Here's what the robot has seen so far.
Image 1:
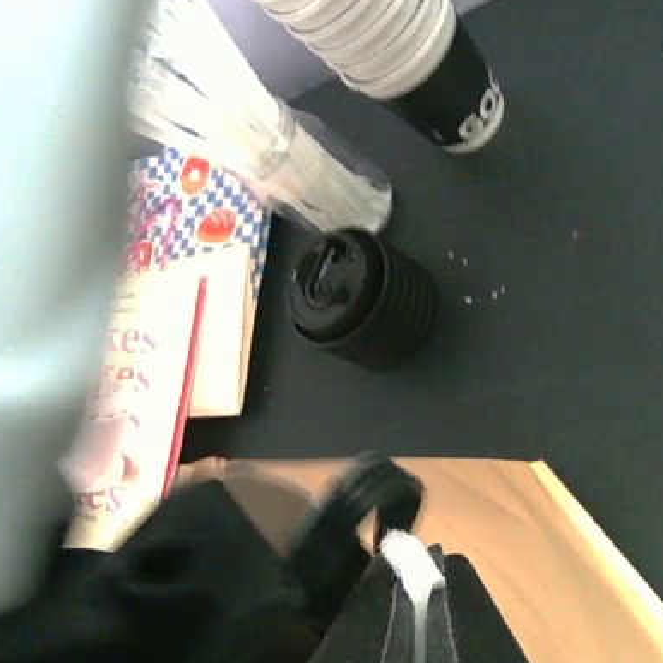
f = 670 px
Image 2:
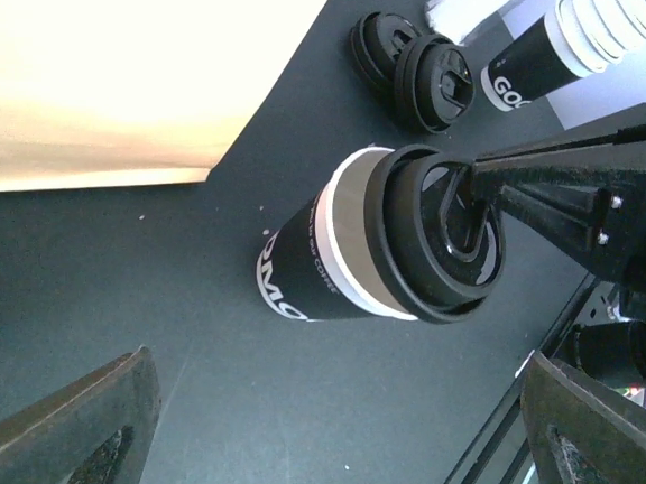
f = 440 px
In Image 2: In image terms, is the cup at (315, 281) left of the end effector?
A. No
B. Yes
B
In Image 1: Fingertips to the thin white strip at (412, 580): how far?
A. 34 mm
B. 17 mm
B
